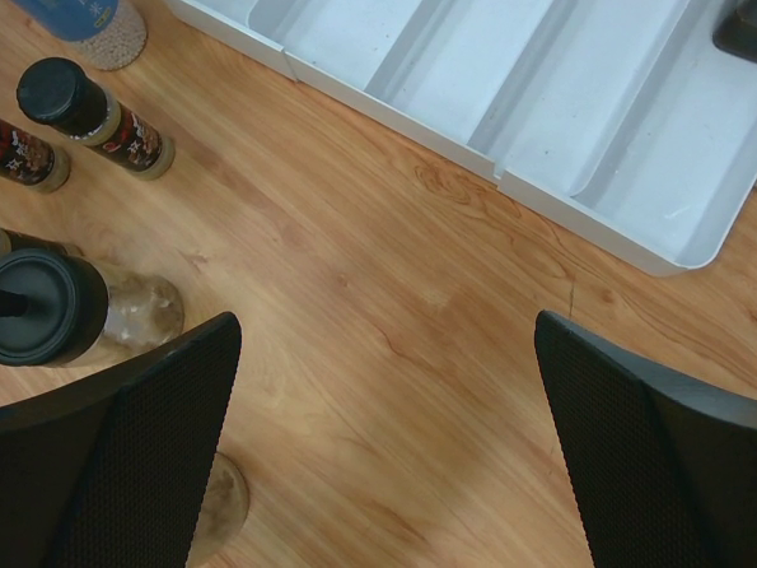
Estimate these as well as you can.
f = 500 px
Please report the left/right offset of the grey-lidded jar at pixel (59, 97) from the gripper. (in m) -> 0.187 metres left
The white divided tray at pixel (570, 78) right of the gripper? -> Yes
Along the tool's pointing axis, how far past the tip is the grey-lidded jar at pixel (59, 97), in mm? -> 167 millimetres
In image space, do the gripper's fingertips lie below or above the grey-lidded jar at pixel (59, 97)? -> Below
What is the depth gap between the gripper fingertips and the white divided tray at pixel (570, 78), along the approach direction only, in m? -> 0.253 metres
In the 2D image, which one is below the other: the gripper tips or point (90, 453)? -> Point (90, 453)
